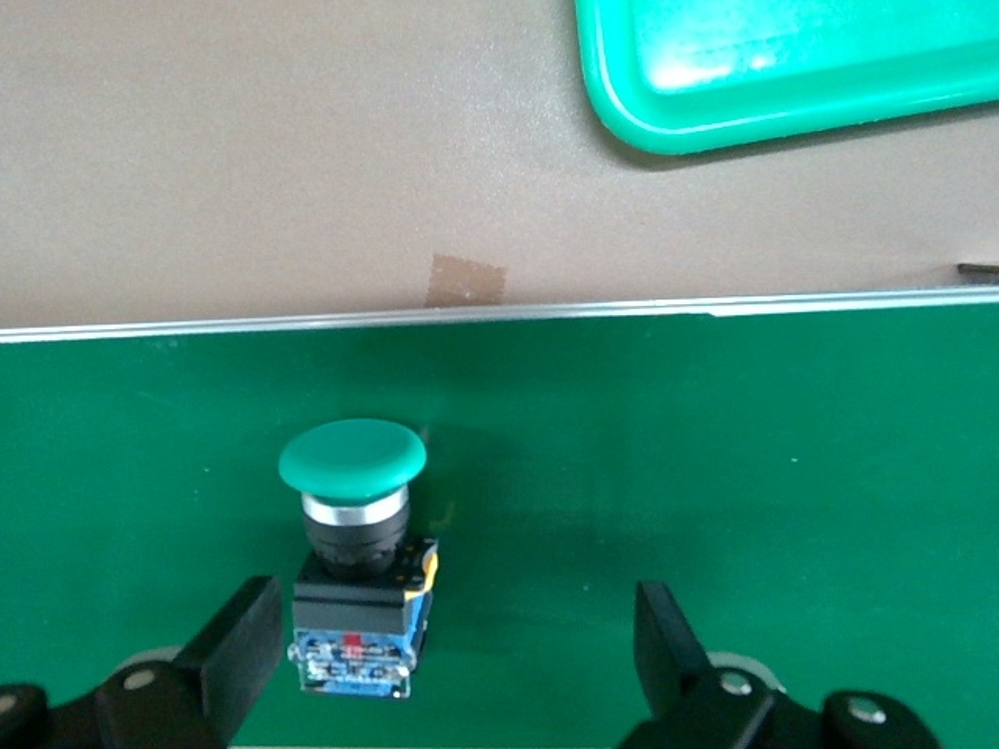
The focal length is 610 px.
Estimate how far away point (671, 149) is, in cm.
20.0
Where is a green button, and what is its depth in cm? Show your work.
Position in the image: (351, 461)
Edge pixels: (280, 461), (425, 461)
Span in pixels = 425 − 280 = 145 px
Real span ≈ 3.9 cm
Depth = focal length × real span ÷ span in pixels = 610 × 3.9 ÷ 145 = 16.4 cm
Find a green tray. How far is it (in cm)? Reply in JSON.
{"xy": [689, 77], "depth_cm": 21.3}
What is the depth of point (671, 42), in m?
0.211
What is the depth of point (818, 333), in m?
0.167
